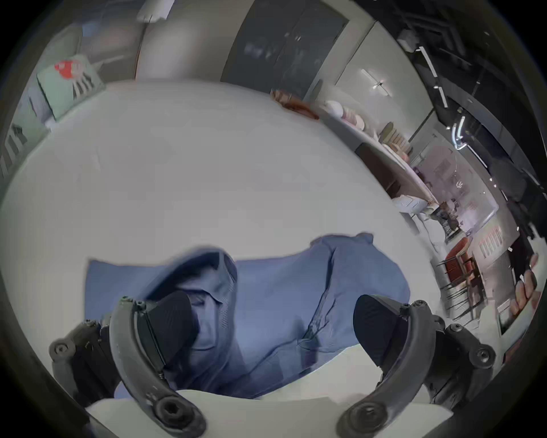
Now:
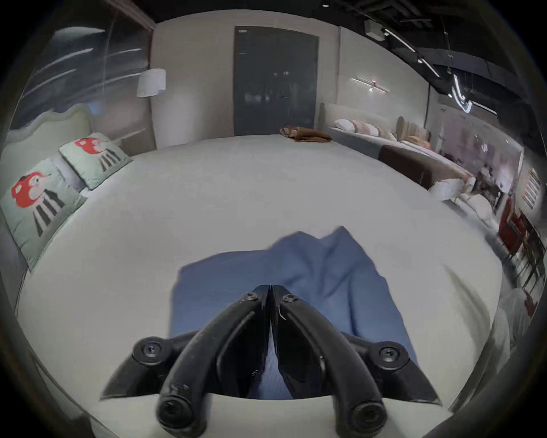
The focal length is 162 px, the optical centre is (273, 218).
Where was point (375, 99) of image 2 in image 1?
[375, 97]
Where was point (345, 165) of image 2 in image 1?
[325, 149]
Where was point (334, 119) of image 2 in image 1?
[326, 99]
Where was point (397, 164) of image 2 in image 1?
[370, 163]
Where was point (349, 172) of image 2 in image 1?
[327, 159]
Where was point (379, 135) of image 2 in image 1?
[364, 130]
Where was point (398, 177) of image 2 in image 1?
[371, 178]
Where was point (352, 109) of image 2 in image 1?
[348, 97]
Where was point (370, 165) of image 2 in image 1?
[348, 157]
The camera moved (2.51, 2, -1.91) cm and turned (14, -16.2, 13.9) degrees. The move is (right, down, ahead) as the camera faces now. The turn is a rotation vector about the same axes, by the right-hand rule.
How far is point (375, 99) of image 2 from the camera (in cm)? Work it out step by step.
Same point in image 1: (375, 97)
Lens distortion: too large to triangulate
Depth by eye ≈ 243.5 cm
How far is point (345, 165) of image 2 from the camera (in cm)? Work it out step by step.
Same point in image 1: (325, 149)
Lens distortion: too large to triangulate
Depth by eye ≈ 56.4 cm
